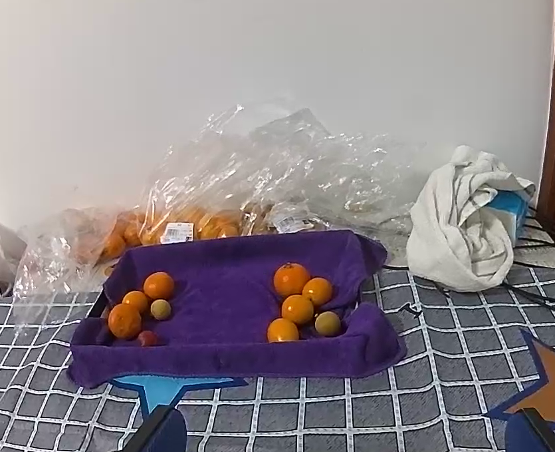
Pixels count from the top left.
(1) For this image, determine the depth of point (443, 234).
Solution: 44 centimeters
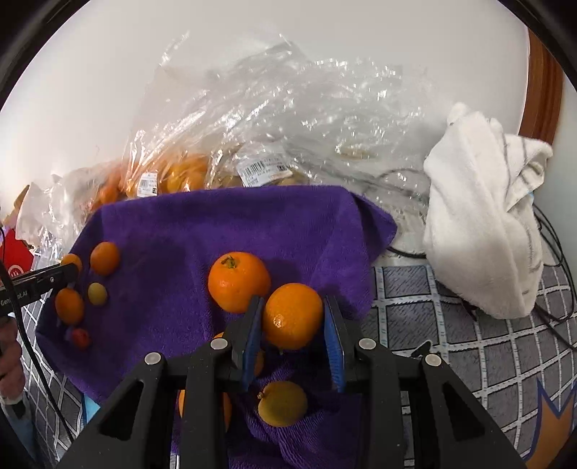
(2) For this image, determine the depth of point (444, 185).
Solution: 15 centimeters
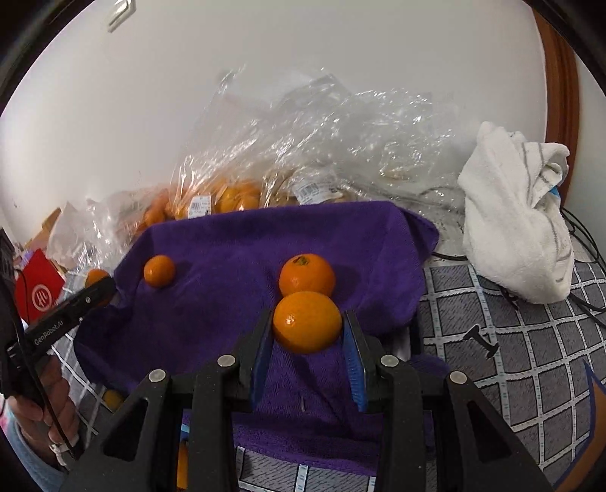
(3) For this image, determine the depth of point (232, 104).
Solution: 29 centimeters
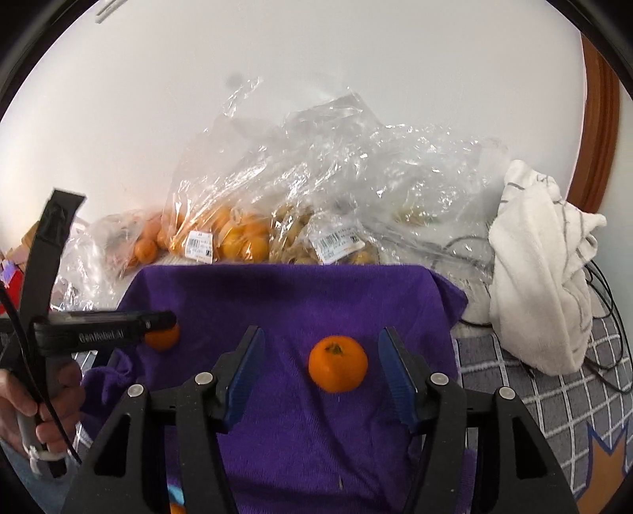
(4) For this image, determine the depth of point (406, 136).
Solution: 22 centimeters
